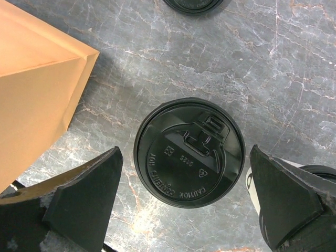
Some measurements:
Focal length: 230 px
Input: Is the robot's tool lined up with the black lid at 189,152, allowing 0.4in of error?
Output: no
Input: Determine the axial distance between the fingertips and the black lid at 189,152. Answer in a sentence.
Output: The forward distance from the fingertips along the approach axis to the black lid at 189,152 is 15mm.
